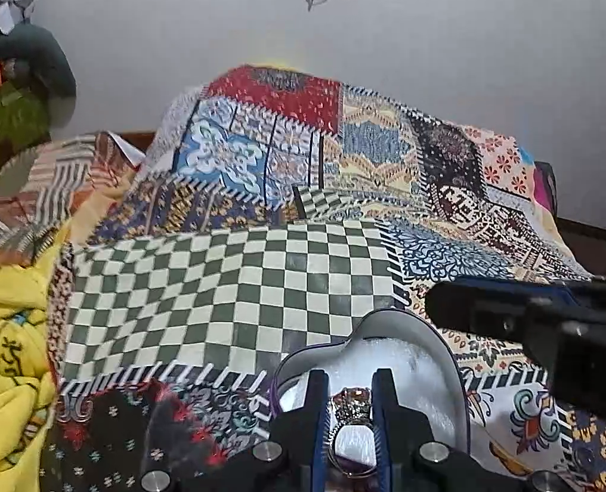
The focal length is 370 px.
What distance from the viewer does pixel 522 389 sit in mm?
193

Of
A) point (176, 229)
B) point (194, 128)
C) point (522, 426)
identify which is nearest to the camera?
point (522, 426)

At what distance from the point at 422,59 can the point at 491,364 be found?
4.415 ft

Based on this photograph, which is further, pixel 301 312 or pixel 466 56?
pixel 466 56

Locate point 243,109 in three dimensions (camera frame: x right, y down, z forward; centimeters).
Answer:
(-9.9, -21.9, 55.7)

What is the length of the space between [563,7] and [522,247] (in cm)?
132.4

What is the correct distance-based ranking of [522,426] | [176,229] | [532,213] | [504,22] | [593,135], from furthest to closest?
[593,135] > [504,22] > [532,213] > [176,229] > [522,426]

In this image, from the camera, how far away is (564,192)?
1.552 m

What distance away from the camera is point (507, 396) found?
194 millimetres

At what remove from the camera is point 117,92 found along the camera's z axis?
4.215ft

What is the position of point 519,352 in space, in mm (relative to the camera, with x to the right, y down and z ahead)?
(145, 69, 207)

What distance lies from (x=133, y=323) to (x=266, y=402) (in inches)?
4.26

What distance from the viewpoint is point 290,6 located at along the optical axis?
3.702 ft

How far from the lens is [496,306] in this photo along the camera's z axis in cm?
10.1

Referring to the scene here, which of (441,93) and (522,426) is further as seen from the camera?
(441,93)

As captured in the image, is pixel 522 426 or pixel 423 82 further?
pixel 423 82

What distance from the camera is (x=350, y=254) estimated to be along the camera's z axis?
0.257 m

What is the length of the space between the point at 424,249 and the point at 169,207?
29.3 centimetres

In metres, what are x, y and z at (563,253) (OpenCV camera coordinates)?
(0.462, 0.001, 0.537)

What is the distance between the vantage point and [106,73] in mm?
1225

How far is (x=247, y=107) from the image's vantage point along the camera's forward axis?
0.562 metres

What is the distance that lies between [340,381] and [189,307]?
0.346 feet

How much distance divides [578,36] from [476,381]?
1689mm
